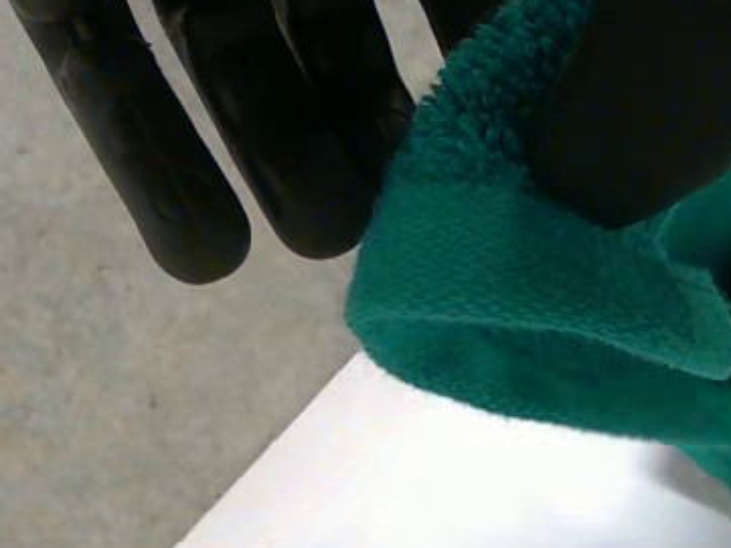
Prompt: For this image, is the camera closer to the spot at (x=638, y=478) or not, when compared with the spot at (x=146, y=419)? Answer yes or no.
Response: yes

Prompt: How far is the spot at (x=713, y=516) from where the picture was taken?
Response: ~29.7cm

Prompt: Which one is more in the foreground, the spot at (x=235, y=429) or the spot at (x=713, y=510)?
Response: the spot at (x=713, y=510)

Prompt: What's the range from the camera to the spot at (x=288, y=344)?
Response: ~71.3cm

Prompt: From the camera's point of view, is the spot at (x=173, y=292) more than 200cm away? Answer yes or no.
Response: no

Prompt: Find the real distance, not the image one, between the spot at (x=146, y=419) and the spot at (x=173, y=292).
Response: ~10.8cm

